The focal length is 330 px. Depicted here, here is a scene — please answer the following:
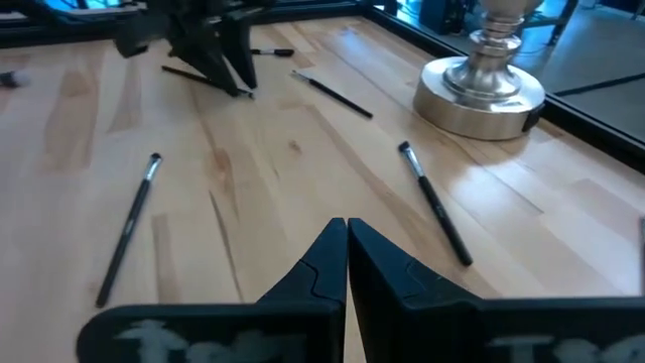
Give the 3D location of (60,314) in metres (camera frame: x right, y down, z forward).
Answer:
(-0.145, 0.076, 0.181)

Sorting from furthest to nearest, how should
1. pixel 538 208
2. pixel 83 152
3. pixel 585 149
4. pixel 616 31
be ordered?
pixel 616 31 → pixel 585 149 → pixel 83 152 → pixel 538 208

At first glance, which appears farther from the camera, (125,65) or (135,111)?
(125,65)

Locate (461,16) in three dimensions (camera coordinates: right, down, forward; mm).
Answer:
(1321, -1517, 3060)

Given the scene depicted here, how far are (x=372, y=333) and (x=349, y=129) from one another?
26.8 centimetres

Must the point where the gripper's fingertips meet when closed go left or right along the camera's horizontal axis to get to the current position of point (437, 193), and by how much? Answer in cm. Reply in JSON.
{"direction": "right", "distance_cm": 8.5}

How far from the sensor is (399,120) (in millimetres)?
348

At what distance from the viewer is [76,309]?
0.18m

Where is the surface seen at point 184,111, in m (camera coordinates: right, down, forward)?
(-0.144, -0.071, 0.348)

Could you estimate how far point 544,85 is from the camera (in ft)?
7.72

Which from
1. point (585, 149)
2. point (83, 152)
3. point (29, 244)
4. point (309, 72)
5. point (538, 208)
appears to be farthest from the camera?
point (309, 72)

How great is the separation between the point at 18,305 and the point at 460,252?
0.27 meters

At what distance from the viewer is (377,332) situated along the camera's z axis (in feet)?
0.24

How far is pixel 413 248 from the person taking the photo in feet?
0.73

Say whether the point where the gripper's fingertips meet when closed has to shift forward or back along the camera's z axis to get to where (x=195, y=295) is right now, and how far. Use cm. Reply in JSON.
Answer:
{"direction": "forward", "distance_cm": 8.3}

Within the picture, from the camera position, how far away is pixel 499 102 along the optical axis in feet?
1.03

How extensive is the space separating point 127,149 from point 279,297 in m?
0.29

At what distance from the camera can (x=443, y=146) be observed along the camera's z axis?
314 mm

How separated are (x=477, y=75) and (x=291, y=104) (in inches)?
7.65

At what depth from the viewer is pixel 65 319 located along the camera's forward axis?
0.18m

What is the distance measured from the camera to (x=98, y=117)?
1.095 feet

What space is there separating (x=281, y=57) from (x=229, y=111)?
0.511 feet

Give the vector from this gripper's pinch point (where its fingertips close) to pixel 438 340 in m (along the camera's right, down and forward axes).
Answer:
(0.006, 0.004, -0.063)

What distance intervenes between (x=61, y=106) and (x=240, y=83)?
19.0 centimetres

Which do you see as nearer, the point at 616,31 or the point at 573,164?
the point at 573,164

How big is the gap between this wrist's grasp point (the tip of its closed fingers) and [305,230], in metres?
0.13

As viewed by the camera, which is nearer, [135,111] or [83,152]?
[83,152]
